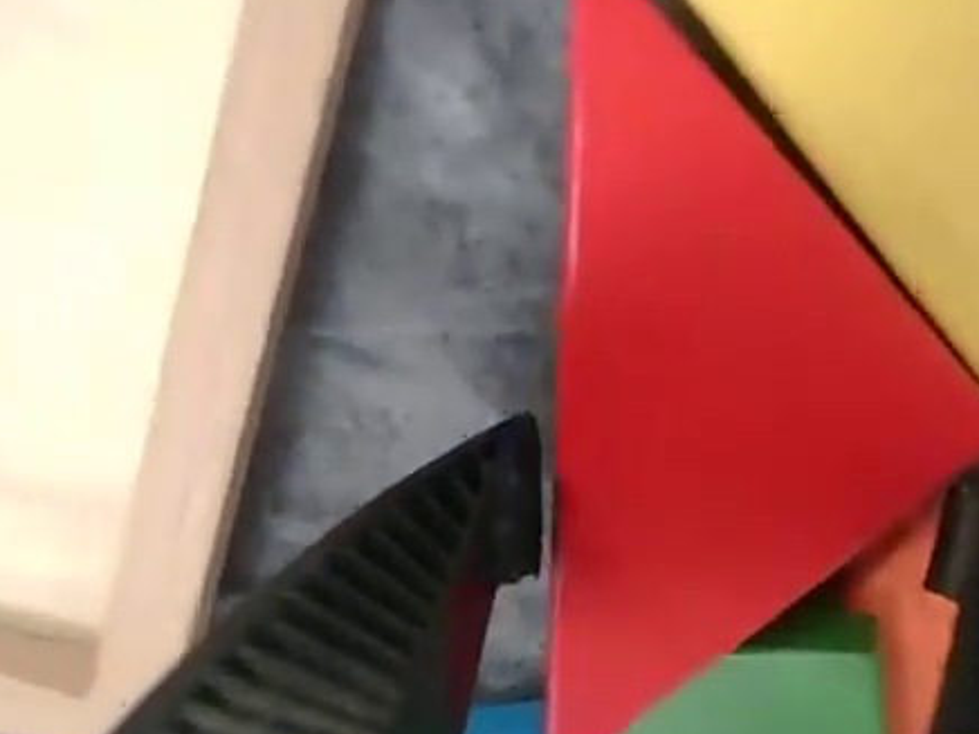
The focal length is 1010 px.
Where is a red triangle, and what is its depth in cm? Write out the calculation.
Position in the image: (764, 407)
Endpoints: (560, 353), (959, 366)
Apparent size = √((959 - 560)² + (366 - 353)²) = 399 px
True size ≈ 4.3 cm
Distance from the camera = focal length · true size / apparent size = 1010 · 4.3 / 399 = 10.9 cm
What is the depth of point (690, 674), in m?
0.119
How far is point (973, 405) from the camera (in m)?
0.110
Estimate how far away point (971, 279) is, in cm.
11.1
